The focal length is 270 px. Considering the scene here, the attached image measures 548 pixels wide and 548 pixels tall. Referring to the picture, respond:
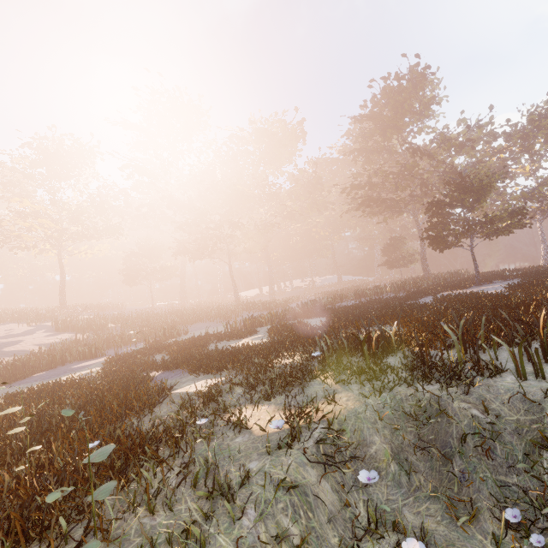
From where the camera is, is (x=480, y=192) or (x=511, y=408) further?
(x=480, y=192)

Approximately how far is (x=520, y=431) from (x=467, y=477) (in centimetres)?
120

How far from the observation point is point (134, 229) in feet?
175

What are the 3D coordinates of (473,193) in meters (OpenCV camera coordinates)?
(15.26, -6.17, 20.91)

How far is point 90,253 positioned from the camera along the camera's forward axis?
44.5 meters

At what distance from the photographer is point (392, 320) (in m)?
12.6

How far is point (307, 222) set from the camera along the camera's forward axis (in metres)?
57.5

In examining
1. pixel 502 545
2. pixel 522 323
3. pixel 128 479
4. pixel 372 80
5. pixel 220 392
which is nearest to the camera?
pixel 502 545

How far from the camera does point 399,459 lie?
15.2 feet

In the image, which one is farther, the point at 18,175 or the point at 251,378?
the point at 18,175

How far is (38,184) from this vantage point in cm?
3909

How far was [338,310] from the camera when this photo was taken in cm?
1967

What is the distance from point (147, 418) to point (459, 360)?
284 inches

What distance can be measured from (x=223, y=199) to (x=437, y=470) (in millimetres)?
43211

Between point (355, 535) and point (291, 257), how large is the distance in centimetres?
7374

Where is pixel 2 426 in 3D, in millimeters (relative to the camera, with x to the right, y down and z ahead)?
(-7140, 4027, 7219)

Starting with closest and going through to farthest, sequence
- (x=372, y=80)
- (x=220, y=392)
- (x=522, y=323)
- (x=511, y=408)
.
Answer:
1. (x=511, y=408)
2. (x=220, y=392)
3. (x=522, y=323)
4. (x=372, y=80)

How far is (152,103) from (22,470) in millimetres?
55404

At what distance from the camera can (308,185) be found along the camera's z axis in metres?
49.9

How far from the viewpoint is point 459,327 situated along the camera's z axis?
664 centimetres

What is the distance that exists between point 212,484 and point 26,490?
285 centimetres

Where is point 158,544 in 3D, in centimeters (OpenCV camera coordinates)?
(-123, 288, 292)

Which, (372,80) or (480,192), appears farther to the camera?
(372,80)
